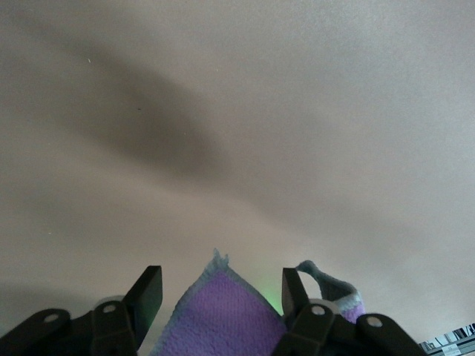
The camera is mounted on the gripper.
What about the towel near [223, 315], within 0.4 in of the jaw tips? Nope.
